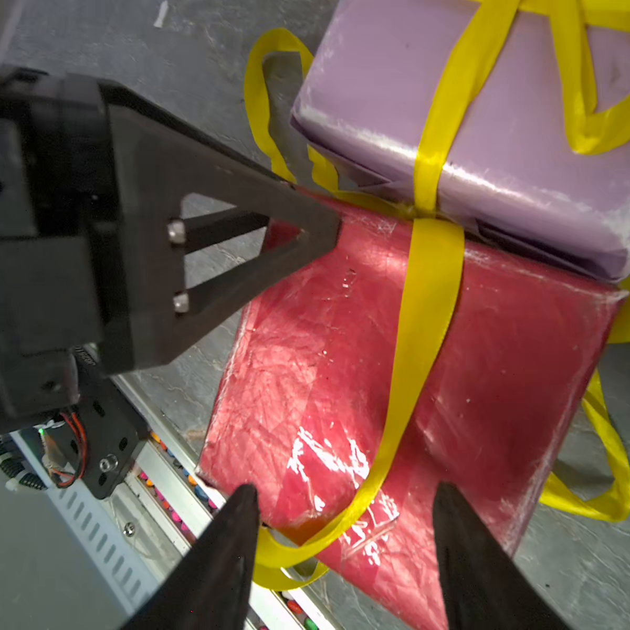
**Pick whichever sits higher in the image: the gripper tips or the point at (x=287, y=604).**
The gripper tips.

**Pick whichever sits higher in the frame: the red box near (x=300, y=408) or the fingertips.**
The red box near (x=300, y=408).

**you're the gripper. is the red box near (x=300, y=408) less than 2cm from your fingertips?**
No.

